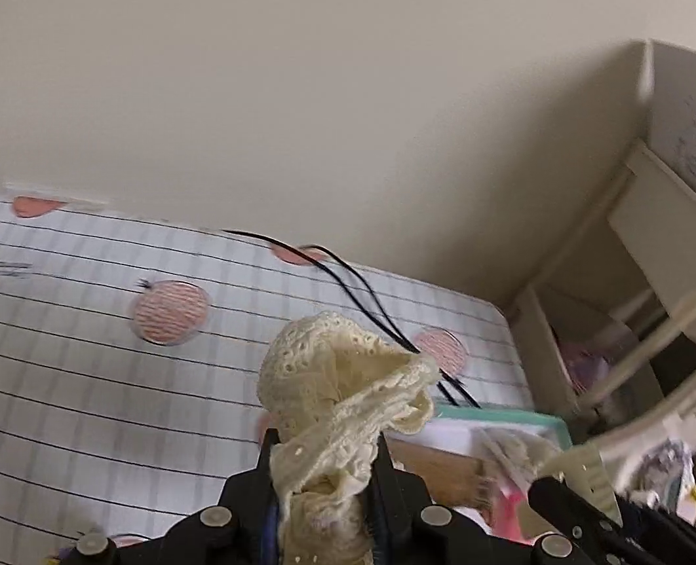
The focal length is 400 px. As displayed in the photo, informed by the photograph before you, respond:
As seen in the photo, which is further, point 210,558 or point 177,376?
point 177,376

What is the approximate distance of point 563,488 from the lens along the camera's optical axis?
152 mm

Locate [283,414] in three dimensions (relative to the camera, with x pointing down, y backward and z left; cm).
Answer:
(3.9, -11.4, 1.9)

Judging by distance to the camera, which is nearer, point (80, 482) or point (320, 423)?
point (320, 423)

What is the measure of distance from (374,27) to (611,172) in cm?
35.0

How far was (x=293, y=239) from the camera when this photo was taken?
19.44 inches

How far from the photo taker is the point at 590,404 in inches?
15.63

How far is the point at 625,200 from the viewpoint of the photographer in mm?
419

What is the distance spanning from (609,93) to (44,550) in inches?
26.11

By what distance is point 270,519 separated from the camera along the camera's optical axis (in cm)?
7.5

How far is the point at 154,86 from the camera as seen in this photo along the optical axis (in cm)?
34.3

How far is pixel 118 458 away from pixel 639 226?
56.5cm

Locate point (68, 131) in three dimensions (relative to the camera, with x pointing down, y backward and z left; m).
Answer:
(-0.184, -0.350, 0.306)

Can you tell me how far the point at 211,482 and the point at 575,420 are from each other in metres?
0.413

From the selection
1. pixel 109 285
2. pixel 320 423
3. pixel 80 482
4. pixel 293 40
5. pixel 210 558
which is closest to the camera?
pixel 210 558

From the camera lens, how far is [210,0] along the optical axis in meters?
0.293

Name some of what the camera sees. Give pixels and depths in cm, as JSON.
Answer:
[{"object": "tabletop", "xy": [26, 360], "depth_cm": 21.9}]

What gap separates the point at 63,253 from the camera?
297 millimetres
